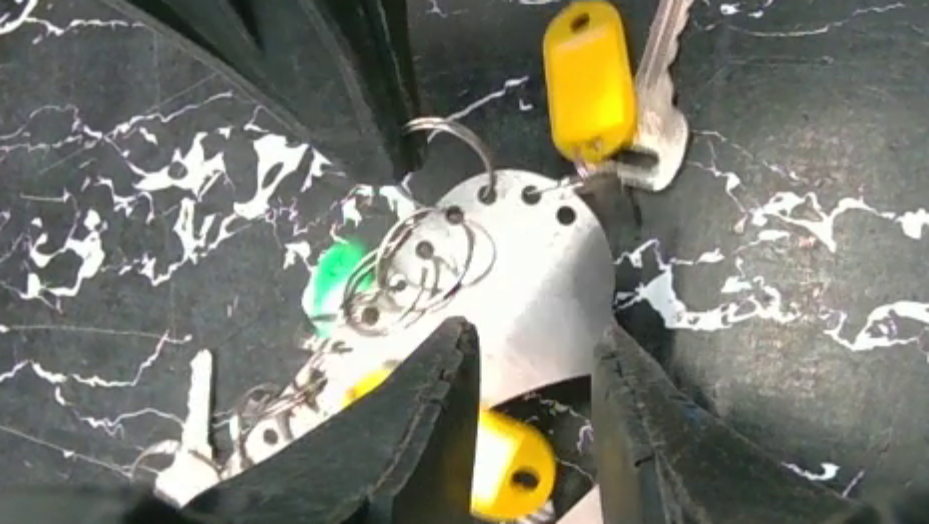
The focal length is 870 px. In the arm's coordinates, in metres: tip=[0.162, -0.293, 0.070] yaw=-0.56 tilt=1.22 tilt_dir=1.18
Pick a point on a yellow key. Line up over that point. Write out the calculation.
Yellow key: at (588, 61)
Going straight down, the gripper lands at: (640, 379)
Gap right in the image ≈ -0.006 m
Gap up in the image ≈ 0.076 m
Image right, in the arm's axes = (cos(yaw), sin(yaw)) = (cos(-0.56), sin(-0.56)) = (0.847, -0.531)
Image up, in the arm's axes = (-sin(yaw), cos(yaw)) = (0.531, 0.847)
Move = gap right × image right + gap up × image up = -0.006 × (0.847, -0.531) + 0.076 × (0.531, 0.847) = (0.035, 0.068) m
New position = tip + move = (0.162, -0.293) + (0.035, 0.068) = (0.197, -0.225) m
Length of the move = √(0.035² + 0.068²) = 0.076 m
Lined up to begin with (within 0.02 m)? 0.076 ≥ 0.02, so no
